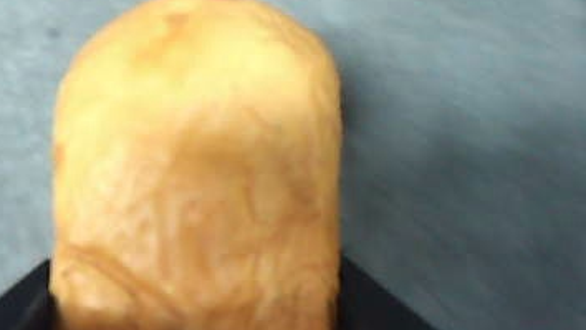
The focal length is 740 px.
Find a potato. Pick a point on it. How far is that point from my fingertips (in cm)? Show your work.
Where the fingertips would meet: pixel (194, 284), depth ≈ 12.3 cm
Potato: pixel (199, 108), depth ≈ 10.3 cm
Ahead = object depth − fingertip depth = 10.3 − 12.3 = -2.0 cm
Right of the fingertips ≈ 0.0 cm
Down from the fingertips ≈ -2.9 cm
Distance = √(ahead² + right² + down²) = √((-2.0)² + 0.0² + (-2.9)²) = 3.5 cm
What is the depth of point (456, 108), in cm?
16.4
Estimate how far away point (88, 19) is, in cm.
15.8
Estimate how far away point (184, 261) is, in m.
0.101
